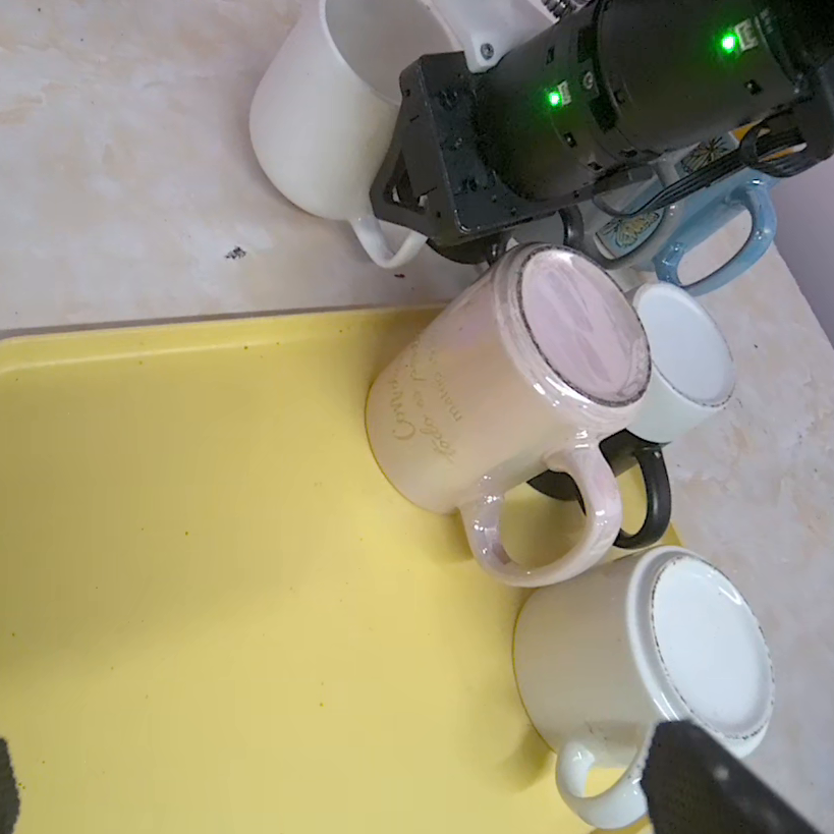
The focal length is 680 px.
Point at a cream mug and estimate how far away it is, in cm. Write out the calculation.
Position in the image: (495, 402)
Edge pixels: (443, 512), (636, 319)
Span in the image = sqrt((636 - 443)**2 + (512 - 319)**2) = 273 px
Physical span ~ 12.4 cm
Depth = focal length * physical span / span in the image = 680 * 12.4 / 273 = 30.9 cm
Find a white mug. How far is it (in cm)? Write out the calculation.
Position in the image: (637, 645)
Edge pixels: (536, 727), (762, 635)
Span in the image = sqrt((762 - 536)**2 + (727 - 635)**2) = 244 px
Physical span ~ 10.7 cm
Depth = focal length * physical span / span in the image = 680 * 10.7 / 244 = 29.8 cm
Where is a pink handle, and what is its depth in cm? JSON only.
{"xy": [576, 461], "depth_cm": 27.9}
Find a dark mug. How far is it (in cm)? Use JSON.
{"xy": [652, 466], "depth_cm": 34.9}
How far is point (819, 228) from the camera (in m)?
0.695
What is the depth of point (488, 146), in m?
0.271
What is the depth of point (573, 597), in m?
0.322
